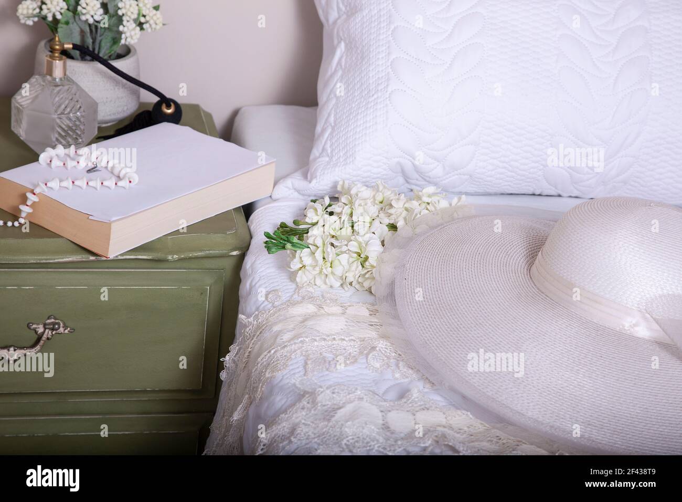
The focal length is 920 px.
Q1. What distance separates the white flower bouquet seen at 348,233 from the camera?
A1. 4 ft.

Q2. How far does the camera sit from the white ceramic vase?
A2. 5 ft.

Q3. Let me know the depth of the black tassel cord.
A3. 5 ft.

Q4. Estimate the real-world distance between the black tassel cord seen at 142,115 and point 191,323.
A4. 1 ft.

